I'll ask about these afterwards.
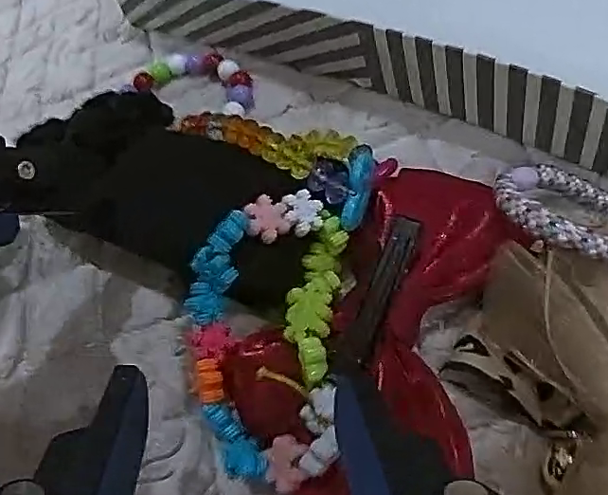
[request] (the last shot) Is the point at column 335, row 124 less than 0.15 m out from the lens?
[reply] no
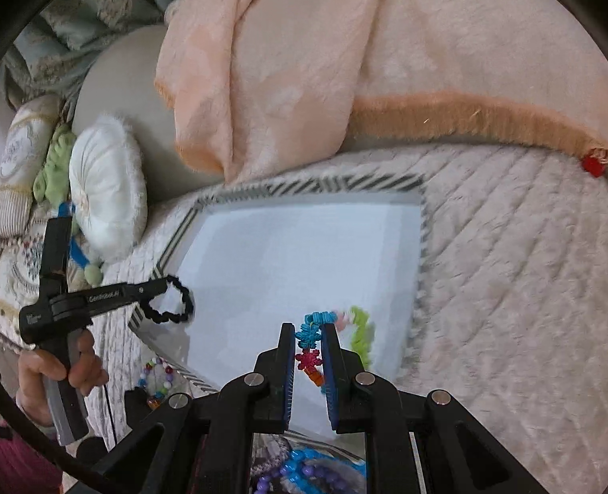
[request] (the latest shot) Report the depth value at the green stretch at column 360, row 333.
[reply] Approximately 0.178 m.
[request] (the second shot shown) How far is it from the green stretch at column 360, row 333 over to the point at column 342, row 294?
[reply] That's roughly 0.039 m.
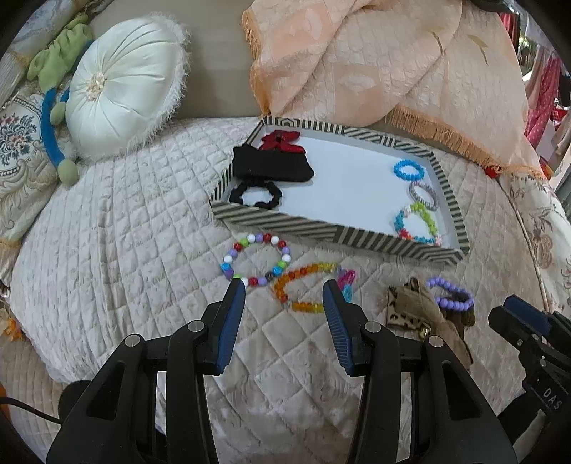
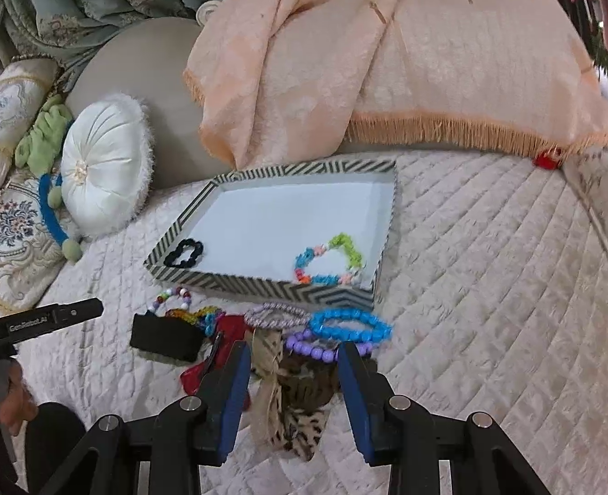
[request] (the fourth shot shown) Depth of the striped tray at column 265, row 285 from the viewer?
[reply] It's roughly 0.284 m from the lens.
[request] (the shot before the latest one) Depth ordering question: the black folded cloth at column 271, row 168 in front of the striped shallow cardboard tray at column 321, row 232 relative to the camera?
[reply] no
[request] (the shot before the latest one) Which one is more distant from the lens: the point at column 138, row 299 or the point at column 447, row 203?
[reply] The point at column 447, row 203 is more distant.
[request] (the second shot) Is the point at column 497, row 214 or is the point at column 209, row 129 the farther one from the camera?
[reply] I'd go with the point at column 209, row 129.
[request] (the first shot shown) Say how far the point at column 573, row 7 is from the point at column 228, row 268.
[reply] It comes to 0.193 m.
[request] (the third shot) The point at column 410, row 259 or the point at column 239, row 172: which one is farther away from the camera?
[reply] The point at column 239, row 172, I'd say.
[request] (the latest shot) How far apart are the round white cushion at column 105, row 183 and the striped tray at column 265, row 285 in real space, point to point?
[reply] roughly 0.533 m
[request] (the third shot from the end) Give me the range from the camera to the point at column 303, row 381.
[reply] 0.172 m or so.
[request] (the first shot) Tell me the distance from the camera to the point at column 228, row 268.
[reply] That's 0.161 m.
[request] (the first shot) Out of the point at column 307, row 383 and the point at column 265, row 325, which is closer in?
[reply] The point at column 307, row 383, I think.
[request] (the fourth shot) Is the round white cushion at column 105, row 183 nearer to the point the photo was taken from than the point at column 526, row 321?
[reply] no
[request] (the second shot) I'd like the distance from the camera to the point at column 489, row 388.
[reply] I'd estimate 0.112 m.
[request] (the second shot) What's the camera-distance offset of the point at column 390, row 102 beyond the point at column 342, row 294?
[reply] Looks like 0.032 m.
